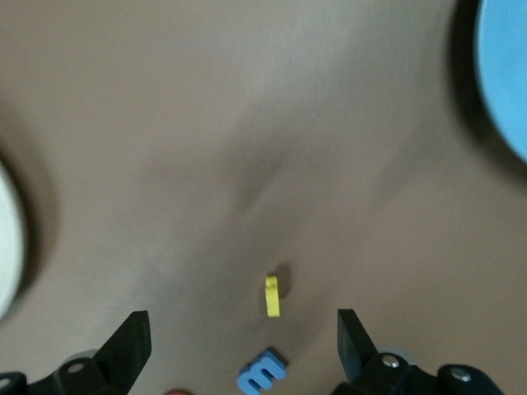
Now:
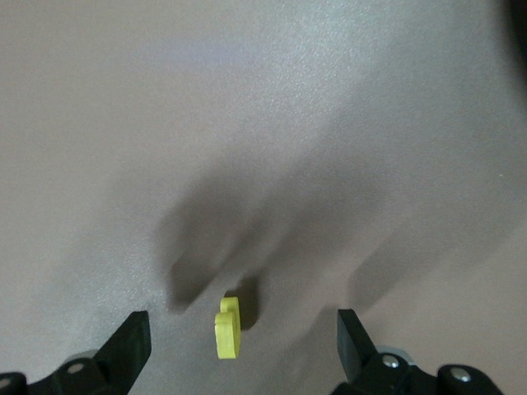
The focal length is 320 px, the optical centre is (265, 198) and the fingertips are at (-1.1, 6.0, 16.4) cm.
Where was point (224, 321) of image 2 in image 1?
[271, 291]
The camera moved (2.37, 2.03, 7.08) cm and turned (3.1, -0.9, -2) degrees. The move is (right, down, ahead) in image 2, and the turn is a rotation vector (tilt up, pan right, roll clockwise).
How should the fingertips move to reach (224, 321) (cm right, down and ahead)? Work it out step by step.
In image 1: (271, 291)
Lens distortion: small
With the camera's turn undone = (271, 291) rotated by (-3.1, 0.9, 2) degrees = (273, 310)
Shift in x = 273 - 224 = 49 px
Pixels from centre = 273 - 265 = 8 px
Depth = (focal length * move right - pixels from centre * move ahead) / shift = (320 * 2.37 - 8 * 7.08) / 49 = (758.4 - 56.64) / 49 = 701.76 / 49 = 14.3 cm
Right of the camera = (x - centre x) * depth / focal length = (224 - 265) * 14.3 / 320 = -1.8 cm
Down from the camera = (y - centre y) * depth / focal length = (321 - 198) * 14.3 / 320 = 5.5 cm
From the fingertips = (right, down, depth) - fingertips = (-1.8, 5.5, 14.3) - (-1.1, 6.0, 16.4) = (-0.7, -0.5, -2.1) cm
Between the fingers? yes
